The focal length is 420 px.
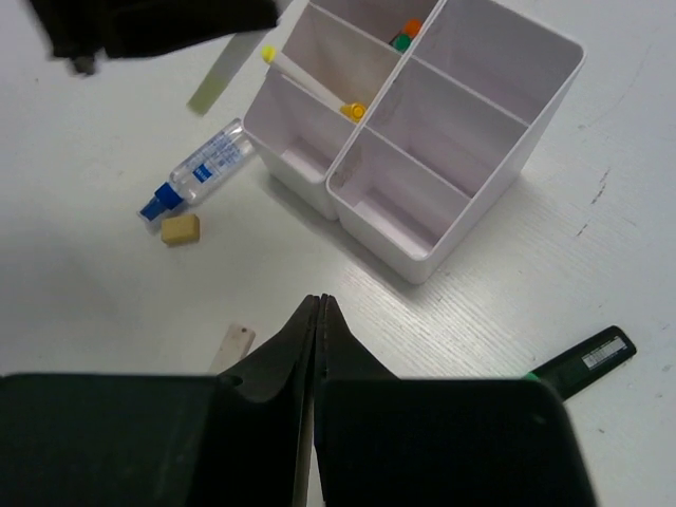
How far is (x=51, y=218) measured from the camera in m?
0.423

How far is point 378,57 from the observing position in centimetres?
29.7

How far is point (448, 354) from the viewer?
1.047 feet

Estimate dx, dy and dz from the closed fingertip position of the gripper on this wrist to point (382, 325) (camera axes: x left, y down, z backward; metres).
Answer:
(-0.042, 0.037, -0.185)

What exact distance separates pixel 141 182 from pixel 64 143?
120mm

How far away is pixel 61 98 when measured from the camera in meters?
0.480

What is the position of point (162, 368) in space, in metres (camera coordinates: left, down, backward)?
(0.150, 0.092, -0.351)

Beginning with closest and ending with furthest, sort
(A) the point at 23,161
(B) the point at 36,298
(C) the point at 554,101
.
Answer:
(C) the point at 554,101, (B) the point at 36,298, (A) the point at 23,161

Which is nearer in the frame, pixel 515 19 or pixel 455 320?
pixel 515 19

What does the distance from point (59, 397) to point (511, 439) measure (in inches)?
1.41

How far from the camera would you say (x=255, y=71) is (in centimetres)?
44.7

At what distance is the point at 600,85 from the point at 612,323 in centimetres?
22.3

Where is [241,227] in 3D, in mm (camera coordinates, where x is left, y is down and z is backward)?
(90, -30, -384)

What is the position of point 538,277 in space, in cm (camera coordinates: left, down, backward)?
(-15.9, 1.4, -32.8)

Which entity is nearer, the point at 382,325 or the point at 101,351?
the point at 382,325

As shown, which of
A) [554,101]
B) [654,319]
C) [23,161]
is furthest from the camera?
[23,161]

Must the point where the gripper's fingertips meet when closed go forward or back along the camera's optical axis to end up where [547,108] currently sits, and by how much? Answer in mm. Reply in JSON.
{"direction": "forward", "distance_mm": 93}

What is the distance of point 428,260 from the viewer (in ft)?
0.916

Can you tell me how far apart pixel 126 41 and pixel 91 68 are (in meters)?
0.020

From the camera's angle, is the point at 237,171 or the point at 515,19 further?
the point at 237,171

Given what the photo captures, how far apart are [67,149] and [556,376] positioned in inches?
20.59

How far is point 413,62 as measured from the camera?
27.9cm

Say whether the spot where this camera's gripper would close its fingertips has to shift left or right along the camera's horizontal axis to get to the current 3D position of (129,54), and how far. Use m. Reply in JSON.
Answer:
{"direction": "left", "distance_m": 0.090}

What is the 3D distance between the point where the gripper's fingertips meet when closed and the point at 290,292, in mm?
210

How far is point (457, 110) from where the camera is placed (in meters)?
0.283

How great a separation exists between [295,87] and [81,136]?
28.7 cm

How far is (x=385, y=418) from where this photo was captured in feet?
0.105
